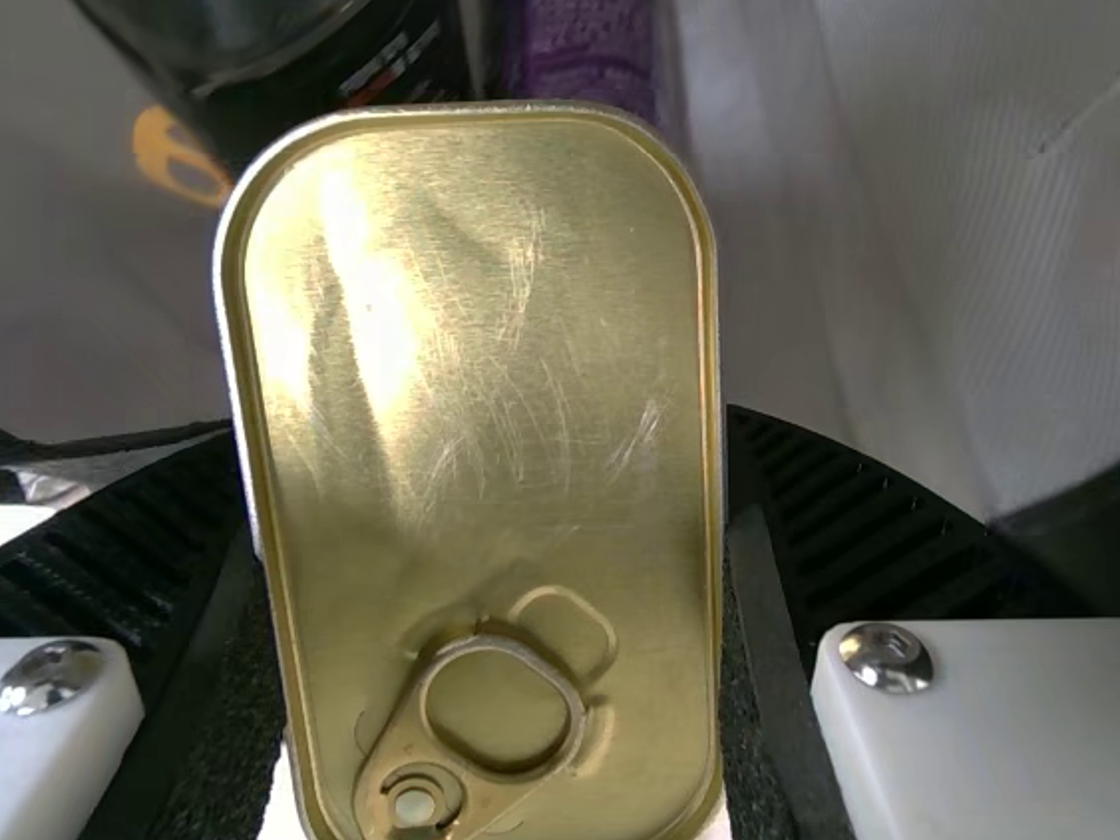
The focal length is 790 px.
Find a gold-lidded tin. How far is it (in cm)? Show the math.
Location: (466, 295)
Endpoints: (249, 493), (720, 472)
Apparent span = √((720 - 249)² + (493 - 472)²) = 471 px
True span ≈ 5.2 cm
Depth = focal length × true span / apparent span = 790 × 5.2 / 471 = 8.7 cm
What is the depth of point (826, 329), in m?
0.247
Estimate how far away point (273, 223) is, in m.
0.081
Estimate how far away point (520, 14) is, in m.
0.217
